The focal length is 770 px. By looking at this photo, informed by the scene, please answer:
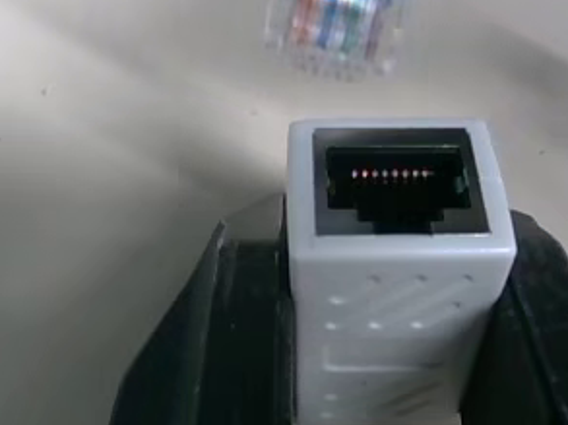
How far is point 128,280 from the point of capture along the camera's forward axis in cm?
10.3

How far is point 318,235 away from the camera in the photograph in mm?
73

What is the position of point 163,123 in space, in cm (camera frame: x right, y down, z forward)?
(-1.8, -1.3, 11.5)

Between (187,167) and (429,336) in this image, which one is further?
(187,167)

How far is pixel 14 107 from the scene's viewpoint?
0.373ft

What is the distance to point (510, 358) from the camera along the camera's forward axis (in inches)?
2.81

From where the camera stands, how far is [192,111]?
0.382 feet

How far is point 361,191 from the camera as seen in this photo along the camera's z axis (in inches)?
3.15

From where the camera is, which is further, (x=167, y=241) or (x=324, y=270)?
(x=167, y=241)

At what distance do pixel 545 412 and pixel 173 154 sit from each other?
67 millimetres

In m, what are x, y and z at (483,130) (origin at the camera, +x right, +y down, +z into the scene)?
(0.021, -0.009, 0.079)

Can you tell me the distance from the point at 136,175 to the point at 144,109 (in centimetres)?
1.1

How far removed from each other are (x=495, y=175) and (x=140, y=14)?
70mm

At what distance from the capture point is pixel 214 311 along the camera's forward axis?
2.83 inches

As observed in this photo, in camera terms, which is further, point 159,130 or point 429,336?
point 159,130

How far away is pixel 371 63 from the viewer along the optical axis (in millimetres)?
65

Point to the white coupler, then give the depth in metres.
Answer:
(390, 286), 0.073 metres

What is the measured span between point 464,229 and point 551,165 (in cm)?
5.0
